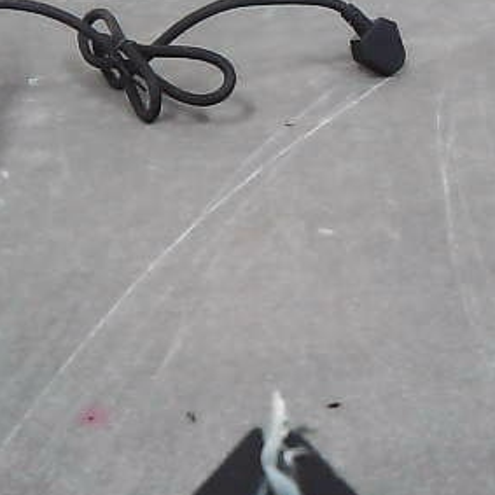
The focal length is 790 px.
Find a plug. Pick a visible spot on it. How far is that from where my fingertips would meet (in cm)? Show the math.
Where the fingertips would meet: pixel (275, 447), depth ≈ 13.4 cm
Plug: pixel (380, 51), depth ≈ 53.5 cm
Ahead = object depth − fingertip depth = 53.5 − 13.4 = 40.1 cm
Right of the fingertips ≈ 7.1 cm
Down from the fingertips ≈ -19.1 cm
Total distance = √(ahead² + right² + down²) = √(40.1² + 7.1² + (-19.1)²) = 45.0 cm
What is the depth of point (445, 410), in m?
0.29
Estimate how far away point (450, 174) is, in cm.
42.8
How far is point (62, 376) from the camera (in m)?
0.30
